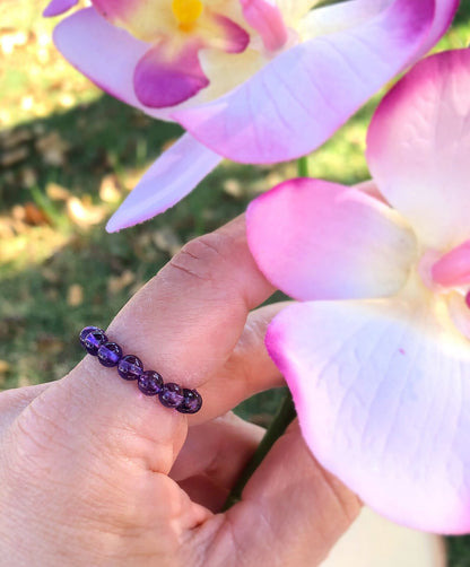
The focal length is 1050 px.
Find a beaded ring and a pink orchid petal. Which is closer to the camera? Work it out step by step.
Beaded ring: at (138, 373), depth: about 17.6 cm
Pink orchid petal: at (328, 241), depth: about 14.9 cm
Comparison: 14.9 < 17.6
Closer: pink orchid petal
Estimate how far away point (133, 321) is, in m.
0.18
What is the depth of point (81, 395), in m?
0.18
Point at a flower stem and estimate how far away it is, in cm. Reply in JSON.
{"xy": [263, 447], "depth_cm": 21.1}
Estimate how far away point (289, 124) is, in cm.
13.2
